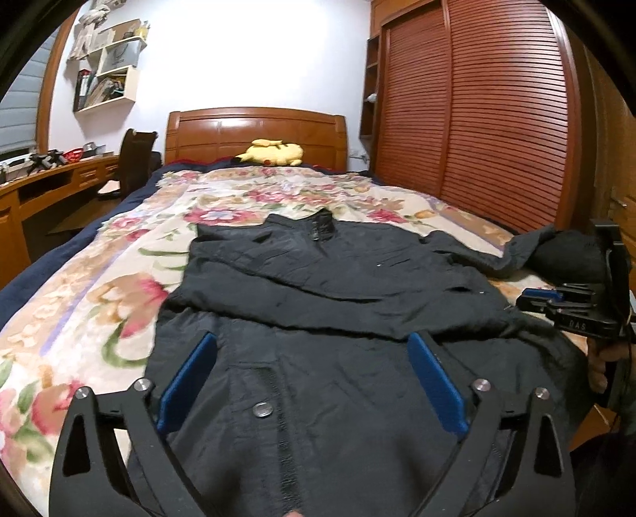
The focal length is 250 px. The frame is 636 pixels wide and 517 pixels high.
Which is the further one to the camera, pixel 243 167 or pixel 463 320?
pixel 243 167

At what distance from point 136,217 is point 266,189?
0.559 meters

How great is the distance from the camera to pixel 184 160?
4.427ft

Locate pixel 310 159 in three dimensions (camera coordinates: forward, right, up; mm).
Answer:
(1694, -9, 786)

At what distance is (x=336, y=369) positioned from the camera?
0.213 metres

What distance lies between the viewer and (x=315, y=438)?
0.455ft

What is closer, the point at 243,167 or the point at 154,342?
the point at 154,342

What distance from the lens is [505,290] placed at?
0.379m

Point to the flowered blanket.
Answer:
(99, 298)

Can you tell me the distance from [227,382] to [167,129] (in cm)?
180.1

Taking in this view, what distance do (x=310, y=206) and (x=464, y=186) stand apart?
2.377ft

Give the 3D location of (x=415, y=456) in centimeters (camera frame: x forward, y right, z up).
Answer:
(11.5, 6.9, -12.5)

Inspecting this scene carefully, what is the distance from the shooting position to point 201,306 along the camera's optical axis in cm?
27.1

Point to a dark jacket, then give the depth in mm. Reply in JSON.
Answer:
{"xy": [338, 278], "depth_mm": 356}

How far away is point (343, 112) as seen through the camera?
166.7 centimetres

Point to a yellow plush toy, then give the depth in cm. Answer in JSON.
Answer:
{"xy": [274, 153], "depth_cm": 145.9}

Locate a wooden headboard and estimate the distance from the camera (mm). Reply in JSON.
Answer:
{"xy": [254, 131], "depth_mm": 1509}

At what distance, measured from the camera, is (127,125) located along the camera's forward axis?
3.925 feet

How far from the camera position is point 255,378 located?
196 millimetres

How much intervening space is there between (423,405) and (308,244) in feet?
1.238

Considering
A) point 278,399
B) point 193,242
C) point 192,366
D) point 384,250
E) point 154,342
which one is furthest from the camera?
point 384,250
